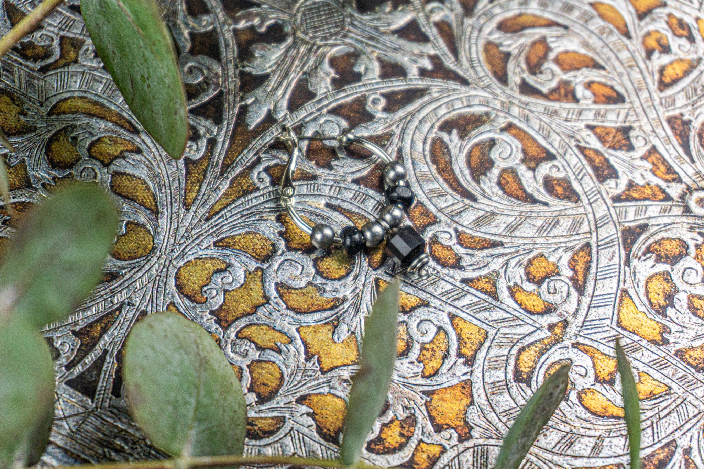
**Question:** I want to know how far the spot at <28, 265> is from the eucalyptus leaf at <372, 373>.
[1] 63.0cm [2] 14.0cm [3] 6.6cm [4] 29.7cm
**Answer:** [3] 6.6cm

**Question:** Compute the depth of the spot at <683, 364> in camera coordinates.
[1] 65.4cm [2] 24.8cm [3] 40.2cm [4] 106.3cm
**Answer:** [2] 24.8cm

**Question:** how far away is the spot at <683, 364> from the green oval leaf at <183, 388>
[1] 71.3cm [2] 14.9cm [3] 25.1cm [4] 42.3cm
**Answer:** [2] 14.9cm

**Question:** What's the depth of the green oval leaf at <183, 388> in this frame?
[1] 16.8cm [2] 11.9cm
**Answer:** [1] 16.8cm

